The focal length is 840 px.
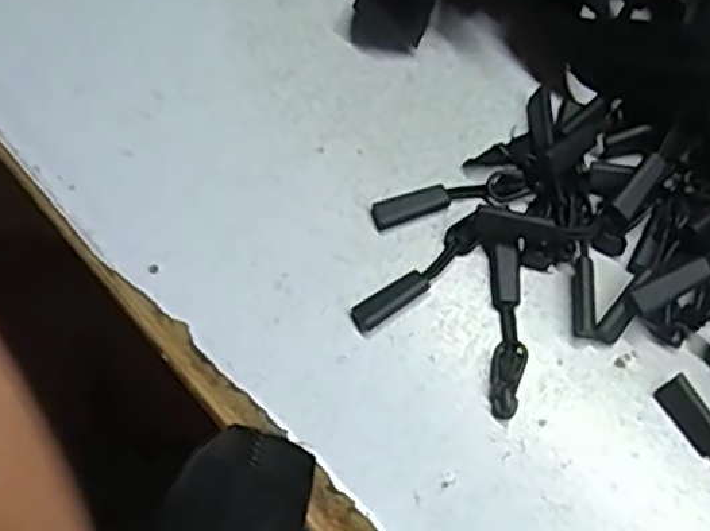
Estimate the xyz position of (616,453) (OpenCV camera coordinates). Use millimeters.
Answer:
(75, 54, 232)

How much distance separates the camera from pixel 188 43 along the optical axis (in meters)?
0.299

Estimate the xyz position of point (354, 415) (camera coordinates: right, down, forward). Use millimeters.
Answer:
(0, 44, 242)

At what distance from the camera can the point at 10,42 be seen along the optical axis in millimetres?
304

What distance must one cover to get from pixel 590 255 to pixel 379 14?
11.2 centimetres

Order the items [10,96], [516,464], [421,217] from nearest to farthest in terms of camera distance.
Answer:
[516,464] < [421,217] < [10,96]

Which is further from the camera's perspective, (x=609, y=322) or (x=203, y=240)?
(x=203, y=240)

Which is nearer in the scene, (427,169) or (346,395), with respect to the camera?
(346,395)

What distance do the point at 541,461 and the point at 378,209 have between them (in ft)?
0.304

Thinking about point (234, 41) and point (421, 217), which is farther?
point (234, 41)

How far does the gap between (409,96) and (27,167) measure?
0.411 ft

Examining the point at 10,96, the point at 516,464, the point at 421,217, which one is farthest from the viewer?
the point at 10,96

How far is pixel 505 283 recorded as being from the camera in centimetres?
25.4

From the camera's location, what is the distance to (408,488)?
0.232 m

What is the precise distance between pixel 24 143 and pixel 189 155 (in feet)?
0.175

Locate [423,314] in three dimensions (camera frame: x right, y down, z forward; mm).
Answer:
(21, 15, 252)

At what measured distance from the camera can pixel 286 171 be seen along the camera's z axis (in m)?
0.279

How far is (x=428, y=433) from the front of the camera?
23.8 centimetres

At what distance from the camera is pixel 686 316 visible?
9.62 inches

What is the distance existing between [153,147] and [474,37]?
0.377ft

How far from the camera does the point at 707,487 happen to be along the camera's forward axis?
228 millimetres

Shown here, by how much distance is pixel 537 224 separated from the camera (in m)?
0.257

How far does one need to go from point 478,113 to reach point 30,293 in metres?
0.247
